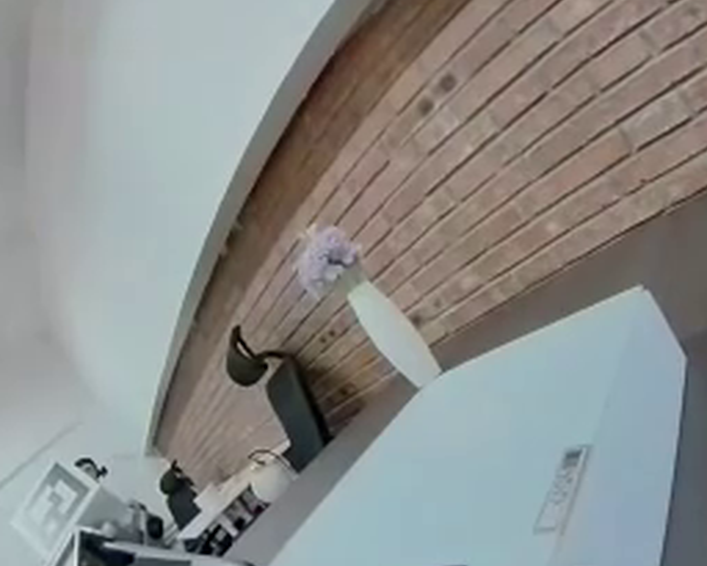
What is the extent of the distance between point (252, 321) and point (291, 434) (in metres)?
0.463

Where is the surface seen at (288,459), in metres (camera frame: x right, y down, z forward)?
(-0.306, 0.727, 1.740)

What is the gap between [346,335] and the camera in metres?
1.377

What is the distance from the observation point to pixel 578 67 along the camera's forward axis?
0.644m

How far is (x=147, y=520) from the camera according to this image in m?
0.312

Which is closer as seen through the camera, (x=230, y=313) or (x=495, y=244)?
(x=495, y=244)

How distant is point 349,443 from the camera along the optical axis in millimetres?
784

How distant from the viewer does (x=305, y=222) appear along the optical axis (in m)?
1.278

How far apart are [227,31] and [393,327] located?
2.661 feet

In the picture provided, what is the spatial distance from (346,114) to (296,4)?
0.273 metres

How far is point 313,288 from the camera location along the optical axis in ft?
2.488

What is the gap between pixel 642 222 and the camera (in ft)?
2.126

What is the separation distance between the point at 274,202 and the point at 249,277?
0.364 meters

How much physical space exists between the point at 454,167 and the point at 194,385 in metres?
2.050

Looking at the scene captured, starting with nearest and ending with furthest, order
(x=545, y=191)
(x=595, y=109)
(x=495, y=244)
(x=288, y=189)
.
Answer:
(x=595, y=109) → (x=545, y=191) → (x=495, y=244) → (x=288, y=189)

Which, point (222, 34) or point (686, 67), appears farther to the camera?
point (222, 34)

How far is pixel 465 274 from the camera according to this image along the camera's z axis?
38.25 inches

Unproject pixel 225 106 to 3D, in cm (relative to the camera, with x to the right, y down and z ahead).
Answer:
(-33.5, -44.0, 110.1)

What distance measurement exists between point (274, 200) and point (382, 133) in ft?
1.506

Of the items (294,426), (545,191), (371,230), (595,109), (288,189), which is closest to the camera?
(595,109)

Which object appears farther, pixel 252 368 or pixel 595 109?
pixel 252 368

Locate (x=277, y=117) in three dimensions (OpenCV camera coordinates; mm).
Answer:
(-192, -393, 1050)

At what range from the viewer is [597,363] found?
0.533 feet
